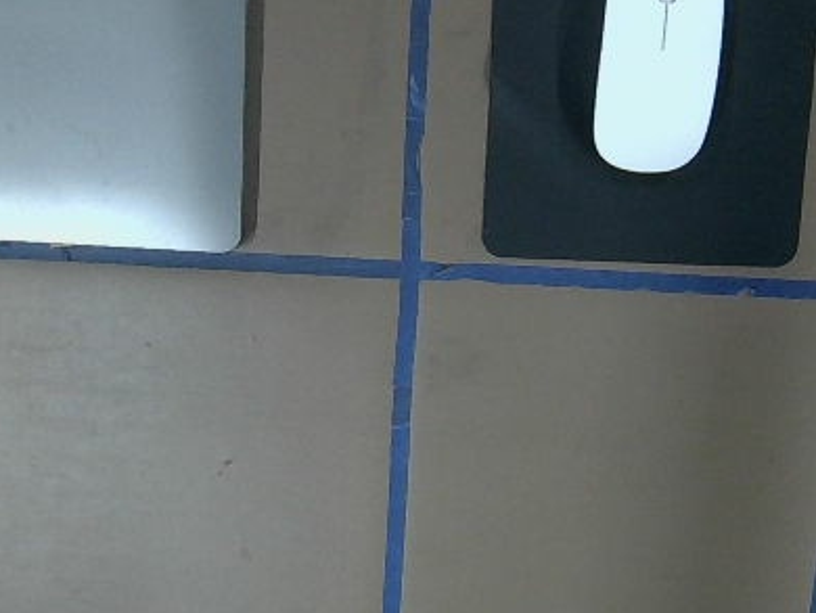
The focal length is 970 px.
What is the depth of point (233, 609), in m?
0.548
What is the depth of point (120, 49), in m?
0.491
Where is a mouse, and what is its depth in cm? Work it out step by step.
Pixel: (660, 53)
Opposite edges: (602, 47), (718, 60)
Apparent size = √((718 − 602)² + (60 − 47)²) = 117 px
Actual size ≈ 5.7 cm
Distance = focal length × actual size ÷ apparent size = 970 × 5.7 ÷ 117 = 47.3 cm
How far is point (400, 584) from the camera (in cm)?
54.5
